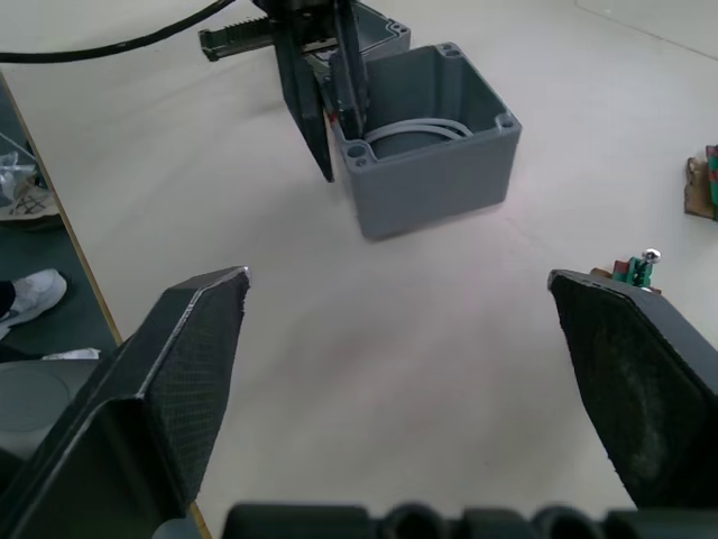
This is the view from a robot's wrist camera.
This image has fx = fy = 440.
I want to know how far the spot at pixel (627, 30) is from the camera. 298 mm
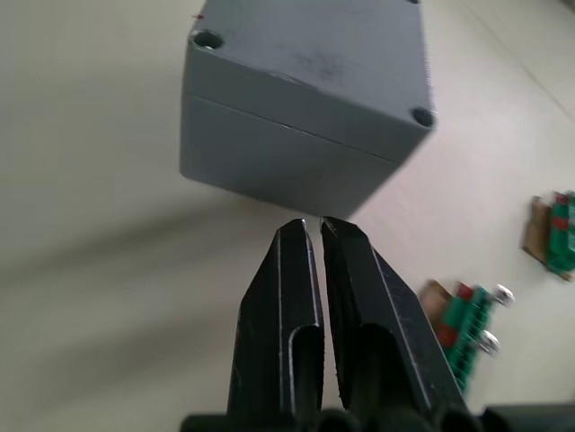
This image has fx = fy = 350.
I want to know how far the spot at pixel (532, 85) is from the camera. 233 mm
